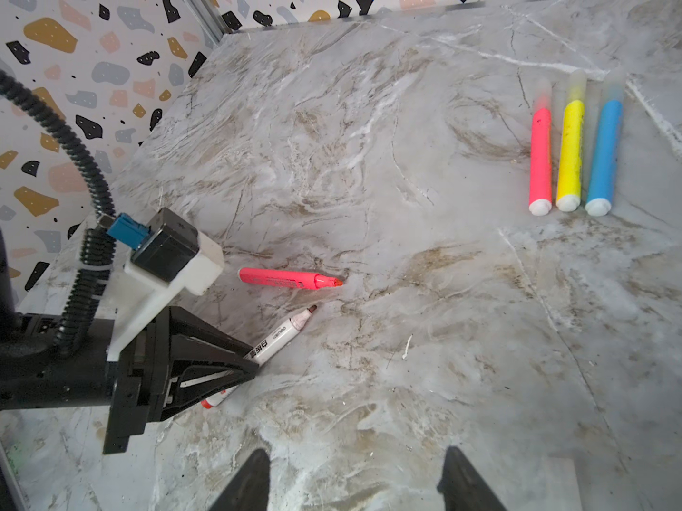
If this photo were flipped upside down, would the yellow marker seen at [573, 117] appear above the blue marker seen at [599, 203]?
no
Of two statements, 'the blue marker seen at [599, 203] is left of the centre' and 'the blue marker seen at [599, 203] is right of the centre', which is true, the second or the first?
the second
